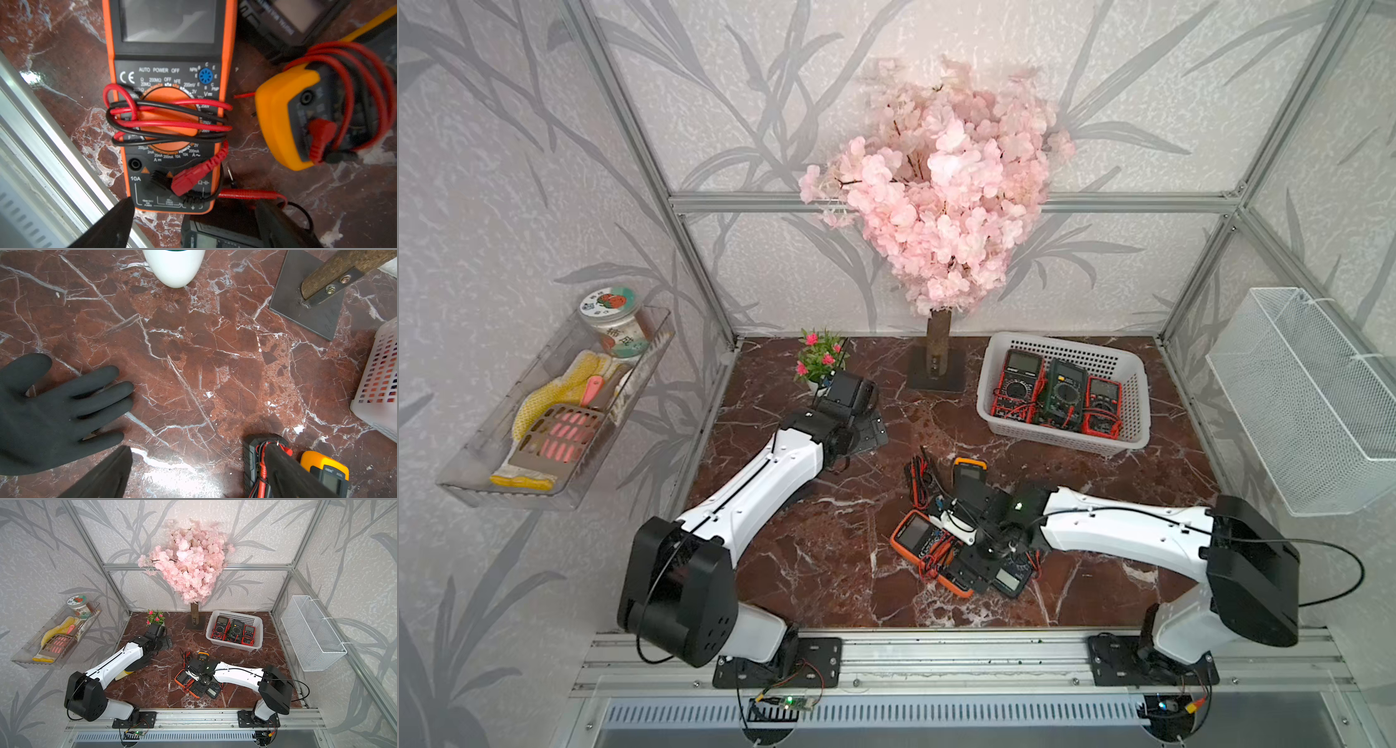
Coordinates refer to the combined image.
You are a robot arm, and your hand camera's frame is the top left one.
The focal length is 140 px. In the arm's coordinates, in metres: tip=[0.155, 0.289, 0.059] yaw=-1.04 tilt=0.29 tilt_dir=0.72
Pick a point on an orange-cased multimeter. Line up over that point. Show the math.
Orange-cased multimeter: at (169, 94)
Where the gripper would land: (195, 191)
Error right in the image ≈ -0.018 m
Error up in the image ≈ 0.068 m
Image right, in the arm's axes = (cos(yaw), sin(yaw)) = (cos(-1.04), sin(-1.04)) = (0.506, -0.862)
Image up, in the arm's axes = (-sin(yaw), cos(yaw)) = (0.862, 0.506)
Move = error right · image right + error up · image up = -0.018 · (0.506, -0.862) + 0.068 · (0.862, 0.506) = (0.050, 0.050) m
Goal = tip + move = (0.155, 0.289) + (0.050, 0.050) = (0.205, 0.339) m
Length of the move = √(0.050² + 0.050²) = 0.071 m
Lined up before the move (within 0.02 m)? 0.071 ≥ 0.02, so no
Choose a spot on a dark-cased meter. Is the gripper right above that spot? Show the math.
Dark-cased meter: at (279, 21)
Where the gripper would land: (195, 191)
Error right in the image ≈ 0.054 m
Error up in the image ≈ 0.113 m
Image right, in the arm's axes = (cos(yaw), sin(yaw)) = (cos(-1.04), sin(-1.04)) = (0.506, -0.862)
Image up, in the arm's axes = (-sin(yaw), cos(yaw)) = (0.862, 0.506)
Move = error right · image right + error up · image up = 0.054 · (0.506, -0.862) + 0.113 · (0.862, 0.506) = (0.125, 0.011) m
Goal = tip + move = (0.155, 0.289) + (0.125, 0.011) = (0.280, 0.300) m
Length of the move = √(0.125² + 0.011²) = 0.125 m
Lined up (within 0.02 m)? 0.125 ≥ 0.02, so no
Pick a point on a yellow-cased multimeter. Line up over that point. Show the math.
Yellow-cased multimeter: at (285, 120)
Where the gripper would land: (195, 191)
Error right in the image ≈ 0.056 m
Error up in the image ≈ 0.054 m
Image right, in the arm's axes = (cos(yaw), sin(yaw)) = (cos(-1.04), sin(-1.04)) = (0.506, -0.862)
Image up, in the arm's axes = (-sin(yaw), cos(yaw)) = (0.862, 0.506)
Move = error right · image right + error up · image up = 0.056 · (0.506, -0.862) + 0.054 · (0.862, 0.506) = (0.075, -0.021) m
Goal = tip + move = (0.155, 0.289) + (0.075, -0.021) = (0.230, 0.268) m
Length of the move = √(0.075² + (-0.021)²) = 0.078 m
Lined up before the move (within 0.02 m)? 0.078 ≥ 0.02, so no
